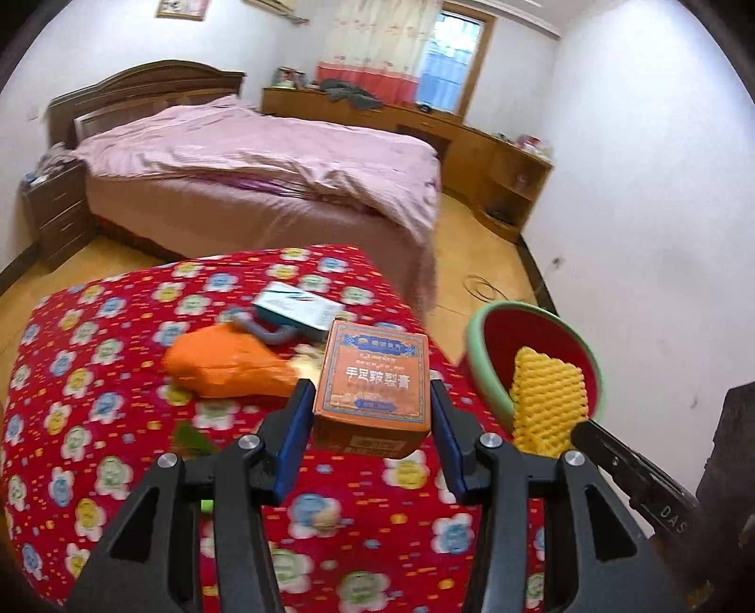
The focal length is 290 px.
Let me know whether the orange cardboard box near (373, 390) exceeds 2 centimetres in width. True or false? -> True.
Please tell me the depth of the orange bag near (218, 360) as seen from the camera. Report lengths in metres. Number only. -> 0.221
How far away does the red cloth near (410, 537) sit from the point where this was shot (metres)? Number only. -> 0.174
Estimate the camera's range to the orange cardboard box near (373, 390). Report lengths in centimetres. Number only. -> 10.6
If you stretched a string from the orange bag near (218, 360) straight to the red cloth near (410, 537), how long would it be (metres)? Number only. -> 0.215
